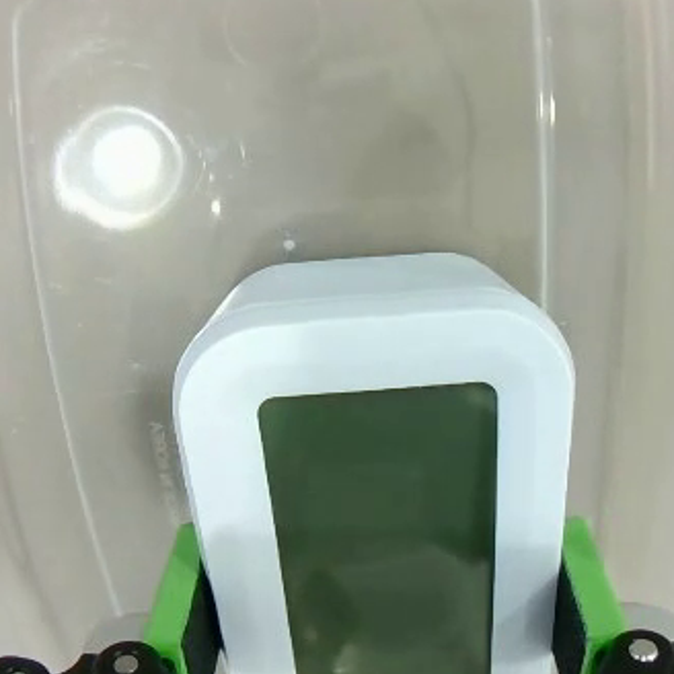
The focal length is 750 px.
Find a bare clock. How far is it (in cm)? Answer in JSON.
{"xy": [375, 514], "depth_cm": 11.9}
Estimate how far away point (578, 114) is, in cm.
15.5
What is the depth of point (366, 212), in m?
0.16
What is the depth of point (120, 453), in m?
0.18
